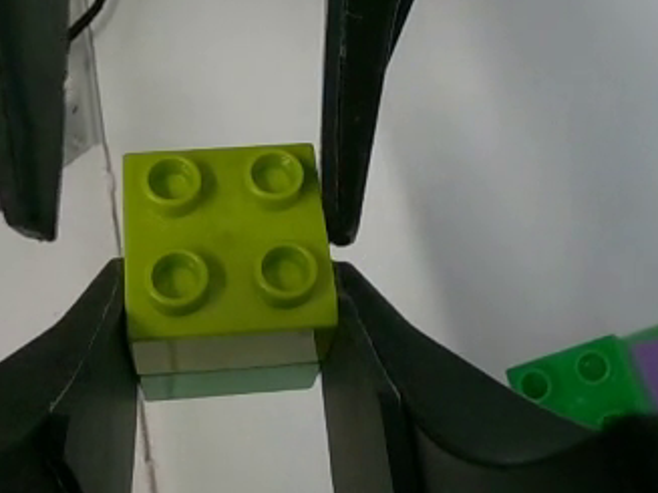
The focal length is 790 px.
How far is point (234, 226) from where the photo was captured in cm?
12.3

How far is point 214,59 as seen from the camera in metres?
0.518

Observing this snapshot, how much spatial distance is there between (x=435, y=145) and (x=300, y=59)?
114 mm

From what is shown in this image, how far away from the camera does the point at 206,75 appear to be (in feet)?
1.700

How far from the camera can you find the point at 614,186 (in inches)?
14.34

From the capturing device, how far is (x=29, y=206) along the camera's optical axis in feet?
0.414

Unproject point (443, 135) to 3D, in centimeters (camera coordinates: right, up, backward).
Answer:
(5.8, 5.8, -41.4)

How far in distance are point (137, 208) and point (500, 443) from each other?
72mm

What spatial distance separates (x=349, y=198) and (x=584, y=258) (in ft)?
0.848

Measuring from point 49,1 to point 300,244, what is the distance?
62mm

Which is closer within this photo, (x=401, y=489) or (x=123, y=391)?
(x=401, y=489)

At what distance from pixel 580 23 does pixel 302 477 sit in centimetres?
26.2

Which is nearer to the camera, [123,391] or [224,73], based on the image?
[123,391]

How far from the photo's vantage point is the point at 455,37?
426 mm

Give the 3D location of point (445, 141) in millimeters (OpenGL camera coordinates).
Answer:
(59, 54, -413)

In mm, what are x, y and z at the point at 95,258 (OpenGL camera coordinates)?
(-156, -8, -520)

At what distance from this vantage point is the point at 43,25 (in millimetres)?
127

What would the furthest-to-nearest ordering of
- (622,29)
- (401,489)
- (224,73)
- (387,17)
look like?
(224,73)
(622,29)
(387,17)
(401,489)

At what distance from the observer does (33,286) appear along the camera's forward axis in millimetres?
543

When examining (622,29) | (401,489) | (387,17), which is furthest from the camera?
(622,29)

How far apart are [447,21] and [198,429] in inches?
10.38

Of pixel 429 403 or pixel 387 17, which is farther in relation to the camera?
pixel 387 17

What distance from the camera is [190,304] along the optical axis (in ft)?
0.375
